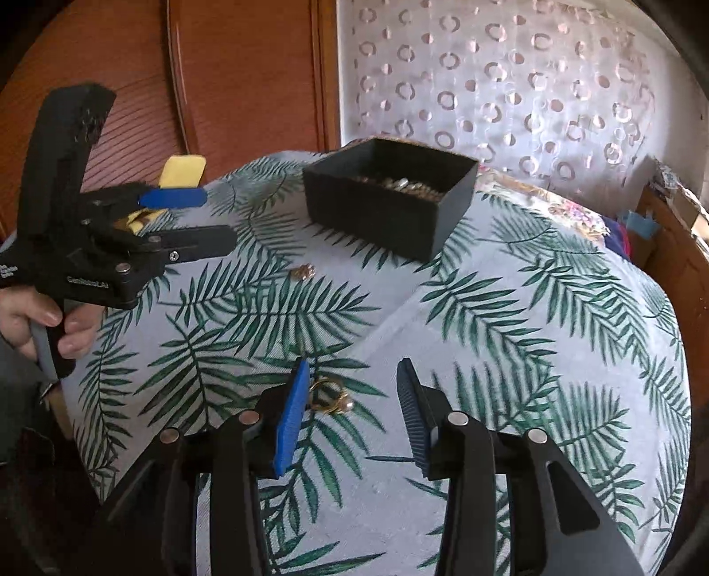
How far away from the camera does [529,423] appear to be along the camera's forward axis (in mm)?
119

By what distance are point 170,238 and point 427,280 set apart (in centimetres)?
17.0

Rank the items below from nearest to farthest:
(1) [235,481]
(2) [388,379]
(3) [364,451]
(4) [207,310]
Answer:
(1) [235,481] < (3) [364,451] < (2) [388,379] < (4) [207,310]

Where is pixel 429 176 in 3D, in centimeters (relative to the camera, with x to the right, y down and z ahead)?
(8.3, -13.4, 26.7)

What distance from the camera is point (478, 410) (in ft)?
0.425

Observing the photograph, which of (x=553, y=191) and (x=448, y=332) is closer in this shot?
(x=448, y=332)

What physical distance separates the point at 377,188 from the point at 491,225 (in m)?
0.139

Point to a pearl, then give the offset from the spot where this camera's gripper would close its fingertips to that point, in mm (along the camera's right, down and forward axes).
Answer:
(330, 395), offset (-13, 16, 13)

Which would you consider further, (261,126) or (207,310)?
(261,126)

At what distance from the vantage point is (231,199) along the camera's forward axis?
31.5cm

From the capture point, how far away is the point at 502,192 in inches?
37.68

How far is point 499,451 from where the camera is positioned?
0.209 feet

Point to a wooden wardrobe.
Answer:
(213,80)

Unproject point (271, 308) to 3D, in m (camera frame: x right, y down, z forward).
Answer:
(-0.058, 0.006, 0.187)

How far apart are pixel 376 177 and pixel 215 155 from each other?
803 mm

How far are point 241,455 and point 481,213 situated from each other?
0.298 meters

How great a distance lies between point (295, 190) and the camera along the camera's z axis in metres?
0.314

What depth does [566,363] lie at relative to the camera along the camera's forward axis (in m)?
0.140

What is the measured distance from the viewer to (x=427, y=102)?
1.566m
